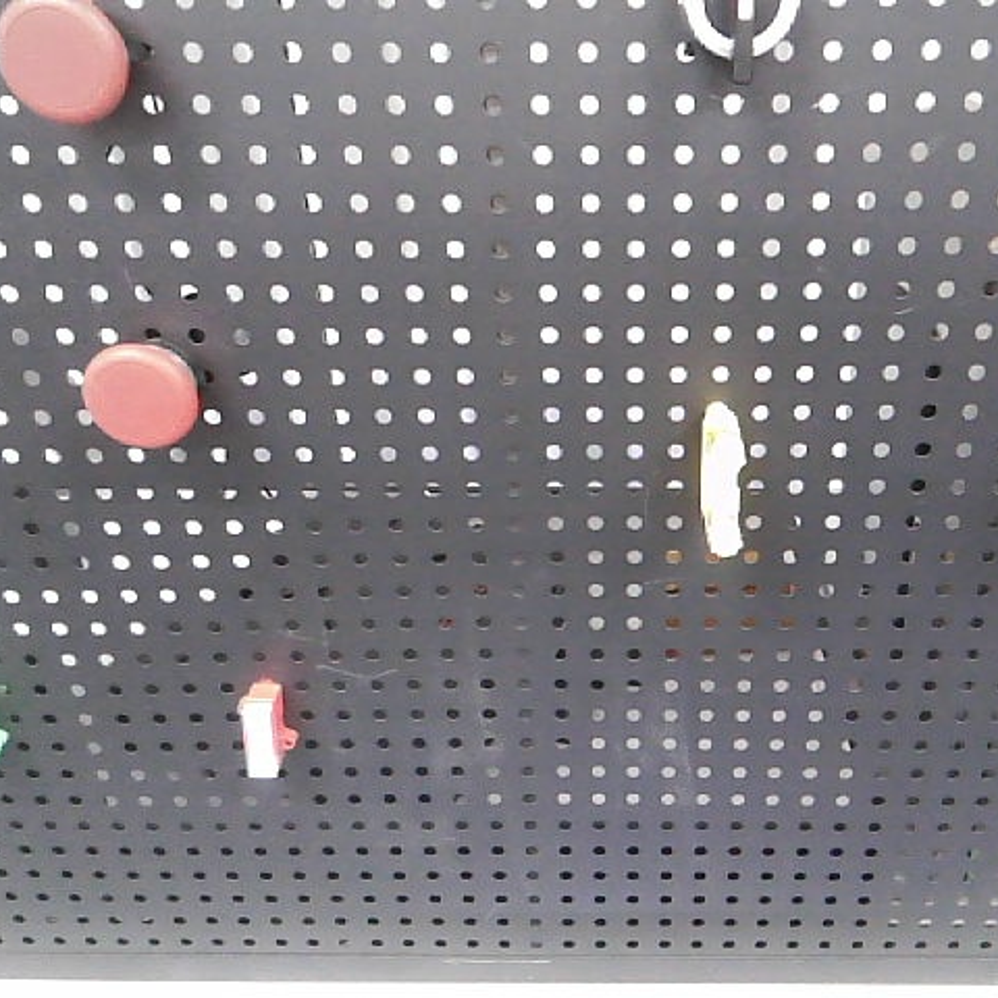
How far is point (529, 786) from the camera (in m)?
0.466
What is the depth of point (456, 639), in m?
0.430
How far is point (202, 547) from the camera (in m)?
0.411
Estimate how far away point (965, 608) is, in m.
0.426
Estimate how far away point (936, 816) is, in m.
0.472
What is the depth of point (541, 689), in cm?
44.2
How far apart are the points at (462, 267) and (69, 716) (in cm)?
27.0
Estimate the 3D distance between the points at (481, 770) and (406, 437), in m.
0.164
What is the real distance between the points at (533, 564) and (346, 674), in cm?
9.8
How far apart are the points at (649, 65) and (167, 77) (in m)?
0.157
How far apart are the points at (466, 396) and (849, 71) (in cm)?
17.3
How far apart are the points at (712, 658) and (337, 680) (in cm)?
16.1
